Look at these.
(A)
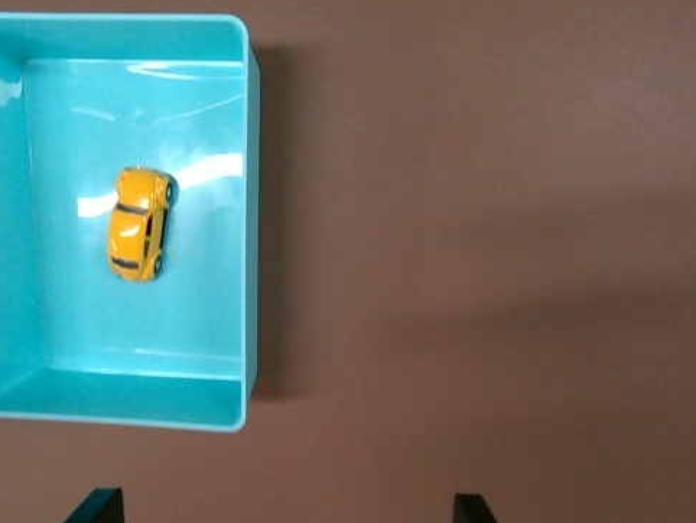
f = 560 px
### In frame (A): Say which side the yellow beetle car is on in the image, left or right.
Left

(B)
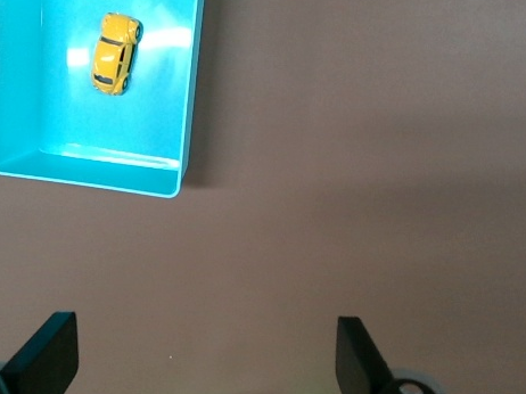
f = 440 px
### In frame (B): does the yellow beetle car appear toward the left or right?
Left

